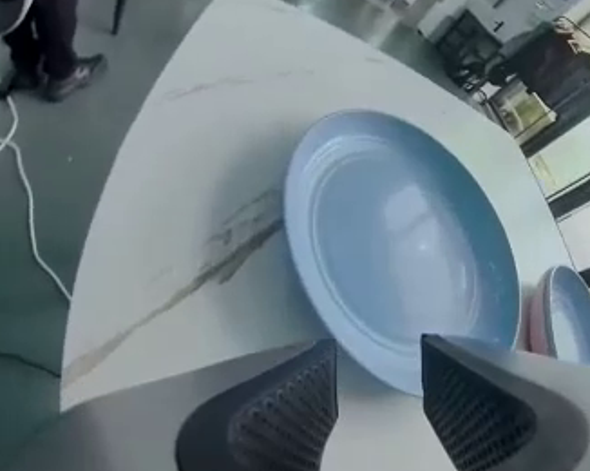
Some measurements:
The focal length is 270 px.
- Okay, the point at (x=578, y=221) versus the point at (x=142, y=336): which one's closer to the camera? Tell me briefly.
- Pretty sure it's the point at (x=142, y=336).
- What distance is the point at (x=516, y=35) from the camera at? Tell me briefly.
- 2.057 m from the camera.
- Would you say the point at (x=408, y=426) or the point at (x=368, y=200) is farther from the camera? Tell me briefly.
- I think the point at (x=368, y=200).
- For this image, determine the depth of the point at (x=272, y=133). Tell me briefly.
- Maybe 0.227 m.
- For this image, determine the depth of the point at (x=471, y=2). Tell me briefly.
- It's 2.330 m away.
